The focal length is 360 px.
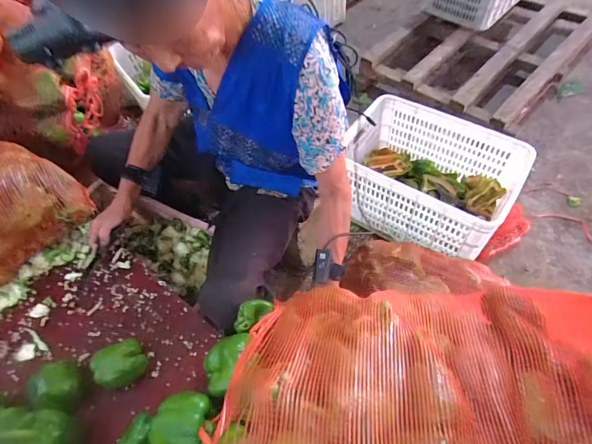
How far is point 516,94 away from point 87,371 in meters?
1.563

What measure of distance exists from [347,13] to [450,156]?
4.051 feet

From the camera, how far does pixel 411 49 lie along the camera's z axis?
5.492 feet

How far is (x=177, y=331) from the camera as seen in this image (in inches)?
29.28

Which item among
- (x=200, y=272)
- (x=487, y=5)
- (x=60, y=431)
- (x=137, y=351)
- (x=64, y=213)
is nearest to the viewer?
(x=60, y=431)

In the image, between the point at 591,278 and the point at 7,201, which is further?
the point at 591,278

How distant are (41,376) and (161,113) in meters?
0.564

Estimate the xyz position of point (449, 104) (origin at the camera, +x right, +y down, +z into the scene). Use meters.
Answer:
(0.620, -0.470, 1.433)

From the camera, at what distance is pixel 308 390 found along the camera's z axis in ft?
1.555

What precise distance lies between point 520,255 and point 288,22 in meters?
1.015

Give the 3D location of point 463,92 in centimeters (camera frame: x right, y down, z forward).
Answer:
(67.5, -52.0, 143.3)

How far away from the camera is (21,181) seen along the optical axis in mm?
790

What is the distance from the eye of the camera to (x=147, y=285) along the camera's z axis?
2.662 feet

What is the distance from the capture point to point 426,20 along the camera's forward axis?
1.631 metres

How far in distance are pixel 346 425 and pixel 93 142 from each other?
1.054 metres

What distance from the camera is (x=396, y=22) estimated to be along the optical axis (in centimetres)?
204.6

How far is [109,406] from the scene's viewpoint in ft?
2.182

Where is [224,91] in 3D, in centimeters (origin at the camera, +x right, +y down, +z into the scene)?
(-13.1, -24.0, 67.9)

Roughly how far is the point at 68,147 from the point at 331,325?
92.1 centimetres

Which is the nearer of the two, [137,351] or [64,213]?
[137,351]

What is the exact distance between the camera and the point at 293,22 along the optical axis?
1.889 feet

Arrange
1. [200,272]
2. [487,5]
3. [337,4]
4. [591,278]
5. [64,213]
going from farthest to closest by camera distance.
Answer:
[337,4]
[487,5]
[591,278]
[200,272]
[64,213]

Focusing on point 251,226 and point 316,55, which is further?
point 251,226
